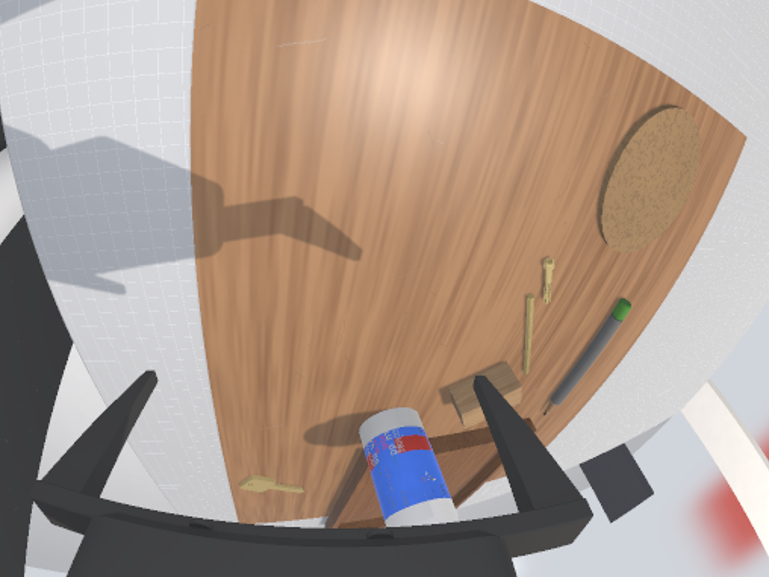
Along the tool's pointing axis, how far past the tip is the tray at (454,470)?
Approximately 14.1 cm.
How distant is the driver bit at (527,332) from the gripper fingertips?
Something like 15.9 cm.
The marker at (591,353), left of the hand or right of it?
right
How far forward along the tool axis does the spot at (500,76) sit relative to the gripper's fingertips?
Roughly 4.7 cm ahead of the tips.
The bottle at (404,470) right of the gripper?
yes
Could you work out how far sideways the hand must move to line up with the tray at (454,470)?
Probably 11.9 cm right.
